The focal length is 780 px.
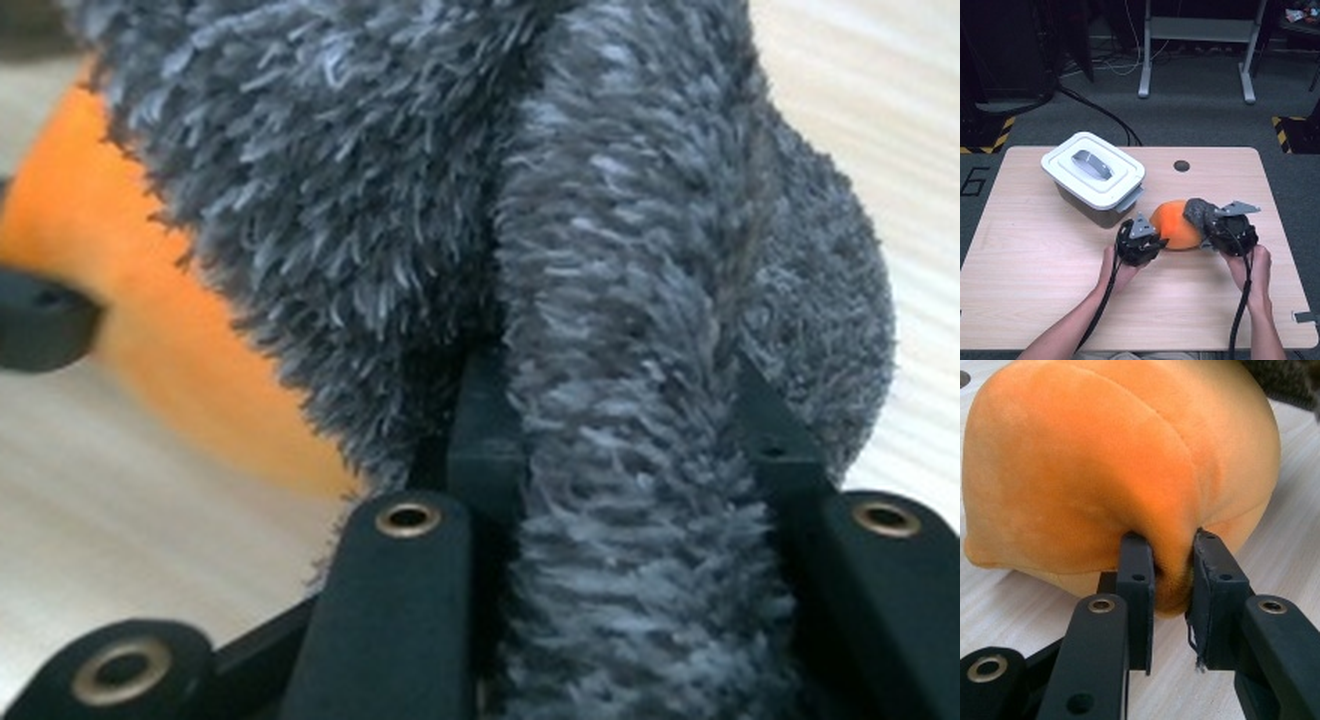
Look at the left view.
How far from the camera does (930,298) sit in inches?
9.33

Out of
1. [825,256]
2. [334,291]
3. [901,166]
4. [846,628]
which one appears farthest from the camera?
[901,166]

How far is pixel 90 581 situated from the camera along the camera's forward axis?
19.1 centimetres

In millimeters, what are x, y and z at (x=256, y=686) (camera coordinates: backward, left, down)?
(-67, 18, 27)

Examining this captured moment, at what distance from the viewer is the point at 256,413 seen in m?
0.13

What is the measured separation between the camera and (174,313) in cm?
14.1

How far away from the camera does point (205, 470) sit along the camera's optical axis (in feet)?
0.67

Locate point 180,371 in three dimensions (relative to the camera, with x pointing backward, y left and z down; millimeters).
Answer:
(-144, 53, 2)

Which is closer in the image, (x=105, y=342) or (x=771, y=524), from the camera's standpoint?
(x=771, y=524)

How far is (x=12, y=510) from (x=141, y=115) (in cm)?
15.7

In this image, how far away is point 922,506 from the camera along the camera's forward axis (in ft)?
0.23

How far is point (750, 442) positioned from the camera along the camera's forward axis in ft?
0.26

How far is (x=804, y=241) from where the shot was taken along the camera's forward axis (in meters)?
0.12

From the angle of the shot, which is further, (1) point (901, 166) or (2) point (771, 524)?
(1) point (901, 166)

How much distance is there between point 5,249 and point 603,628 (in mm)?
134

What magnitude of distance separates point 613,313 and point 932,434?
0.18 metres

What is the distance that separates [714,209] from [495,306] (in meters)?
0.03

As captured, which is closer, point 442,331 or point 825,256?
point 442,331

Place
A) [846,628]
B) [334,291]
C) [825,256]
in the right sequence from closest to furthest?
[846,628], [334,291], [825,256]

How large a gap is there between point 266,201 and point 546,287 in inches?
1.19

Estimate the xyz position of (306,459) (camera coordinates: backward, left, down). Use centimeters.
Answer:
(-13.5, 2.9, 1.7)

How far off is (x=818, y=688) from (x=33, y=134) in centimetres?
27.4

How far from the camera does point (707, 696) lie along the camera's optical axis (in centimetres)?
6.2
